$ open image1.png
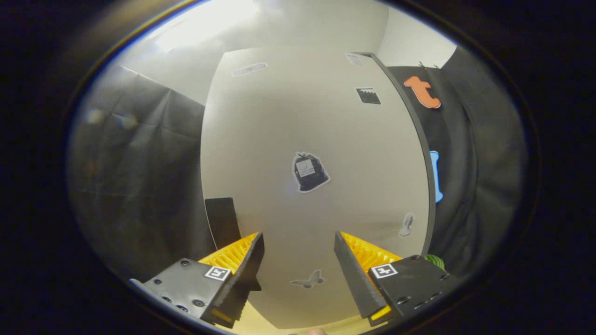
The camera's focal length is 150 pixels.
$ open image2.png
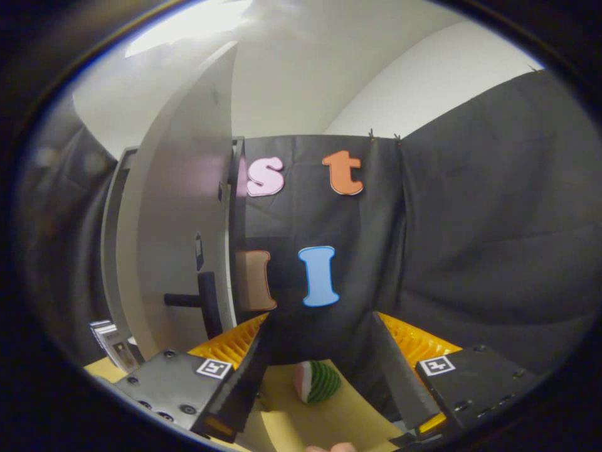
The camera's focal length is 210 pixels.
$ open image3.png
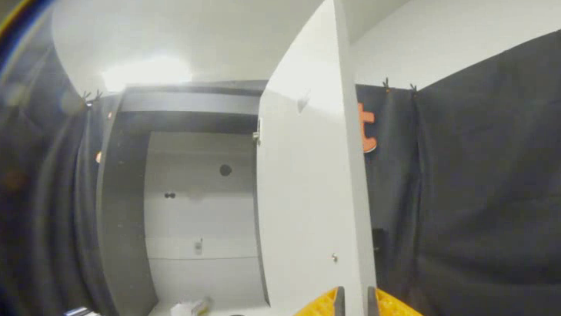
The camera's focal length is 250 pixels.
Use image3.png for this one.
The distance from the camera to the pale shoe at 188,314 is 39.8 cm.
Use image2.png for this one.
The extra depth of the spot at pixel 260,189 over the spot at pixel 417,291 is 28.0 cm.
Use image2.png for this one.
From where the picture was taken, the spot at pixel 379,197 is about 95.0 cm away.
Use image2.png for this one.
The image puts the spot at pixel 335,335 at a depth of 83.7 cm.
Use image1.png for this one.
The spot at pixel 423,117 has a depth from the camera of 59.2 cm.
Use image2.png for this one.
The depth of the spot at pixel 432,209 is 74.1 cm.
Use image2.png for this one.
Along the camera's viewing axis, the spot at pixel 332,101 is 181.5 cm out.
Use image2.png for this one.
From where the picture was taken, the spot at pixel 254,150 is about 107.7 cm away.
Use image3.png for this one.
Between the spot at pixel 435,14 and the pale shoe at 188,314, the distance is 203.8 cm.
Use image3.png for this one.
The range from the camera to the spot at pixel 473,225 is 68.4 cm.
